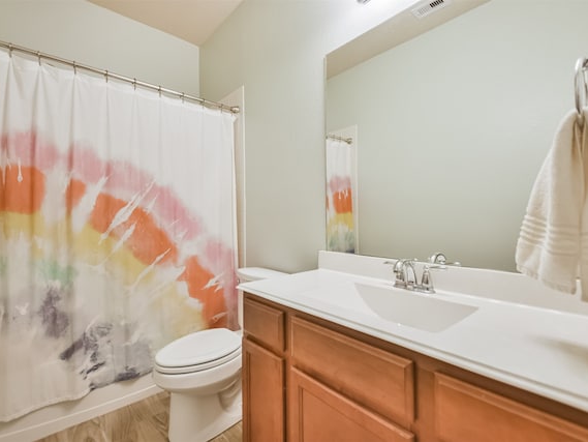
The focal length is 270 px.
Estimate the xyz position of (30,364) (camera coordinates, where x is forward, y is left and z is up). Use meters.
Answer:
(1.34, 1.36, -0.74)

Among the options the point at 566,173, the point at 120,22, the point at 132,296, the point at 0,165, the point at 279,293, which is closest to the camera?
the point at 566,173

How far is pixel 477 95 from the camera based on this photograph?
3.24ft

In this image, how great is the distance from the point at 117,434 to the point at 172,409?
388 mm

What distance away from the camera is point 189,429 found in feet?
4.42

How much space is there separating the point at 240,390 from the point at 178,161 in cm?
149

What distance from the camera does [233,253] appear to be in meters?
2.05

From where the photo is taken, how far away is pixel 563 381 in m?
0.49

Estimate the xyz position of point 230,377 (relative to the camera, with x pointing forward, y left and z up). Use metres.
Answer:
(1.39, 0.33, -0.80)

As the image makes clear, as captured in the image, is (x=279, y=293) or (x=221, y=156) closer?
(x=279, y=293)

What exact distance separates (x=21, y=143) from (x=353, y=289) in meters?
1.76

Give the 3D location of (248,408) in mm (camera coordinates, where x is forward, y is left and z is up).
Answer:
(1125, 191, -776)

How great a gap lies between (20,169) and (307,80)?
155cm

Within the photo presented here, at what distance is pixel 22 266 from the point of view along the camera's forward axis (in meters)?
1.30

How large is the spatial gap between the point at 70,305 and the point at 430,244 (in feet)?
6.03

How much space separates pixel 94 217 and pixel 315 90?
4.69ft

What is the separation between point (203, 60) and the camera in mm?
2400

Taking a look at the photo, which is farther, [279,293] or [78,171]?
[78,171]

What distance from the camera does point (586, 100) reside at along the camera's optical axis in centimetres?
63

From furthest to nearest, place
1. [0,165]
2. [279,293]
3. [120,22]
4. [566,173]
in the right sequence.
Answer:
[120,22] > [0,165] > [279,293] > [566,173]

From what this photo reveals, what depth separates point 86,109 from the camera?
1.50m

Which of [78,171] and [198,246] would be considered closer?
[78,171]

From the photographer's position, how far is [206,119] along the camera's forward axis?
6.31 feet
